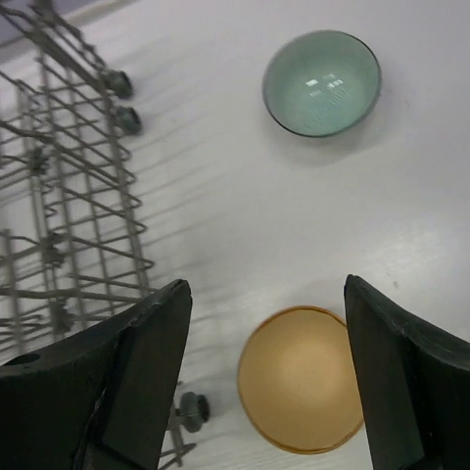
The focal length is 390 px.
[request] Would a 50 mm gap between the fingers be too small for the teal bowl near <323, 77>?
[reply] Yes.
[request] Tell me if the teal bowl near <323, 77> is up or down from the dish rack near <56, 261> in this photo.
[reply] Up.
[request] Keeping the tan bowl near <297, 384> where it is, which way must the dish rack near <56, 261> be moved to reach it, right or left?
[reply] Right.
